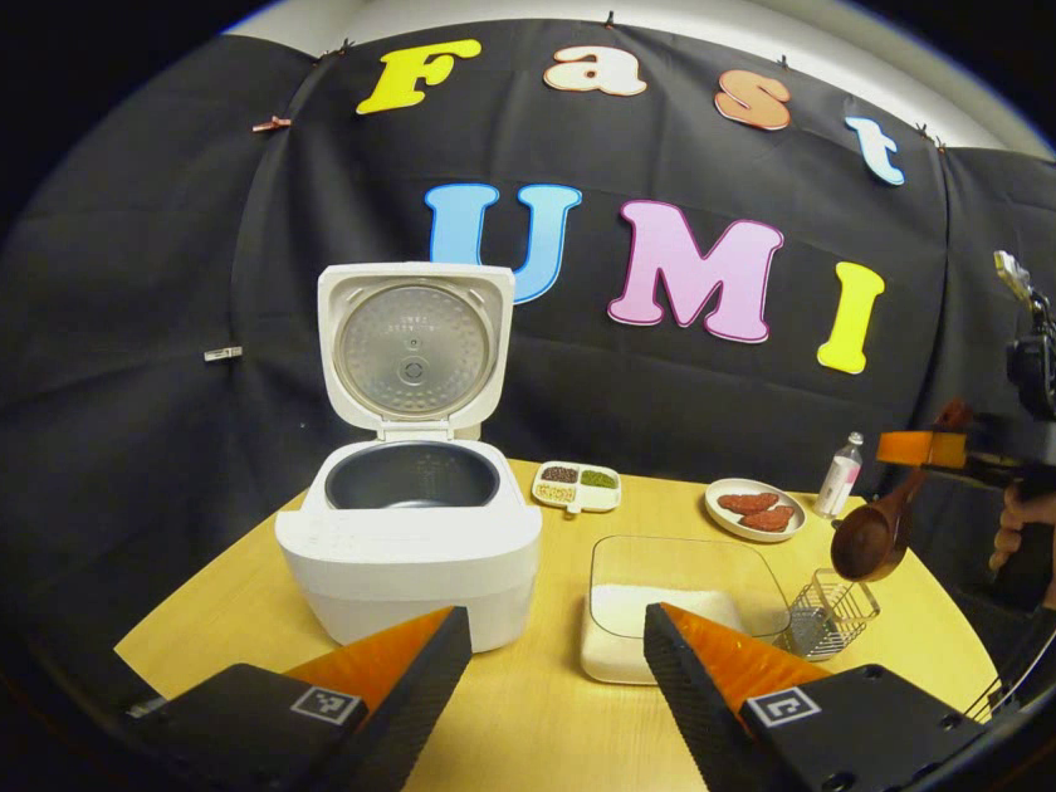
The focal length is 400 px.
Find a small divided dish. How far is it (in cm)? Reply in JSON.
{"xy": [576, 485], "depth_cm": 71.5}
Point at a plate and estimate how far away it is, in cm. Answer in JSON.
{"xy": [752, 511], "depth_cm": 65.5}
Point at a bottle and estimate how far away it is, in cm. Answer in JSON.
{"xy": [840, 473], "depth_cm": 61.6}
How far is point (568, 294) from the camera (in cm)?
76.6
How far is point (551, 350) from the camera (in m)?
0.808
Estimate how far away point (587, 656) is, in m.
0.330
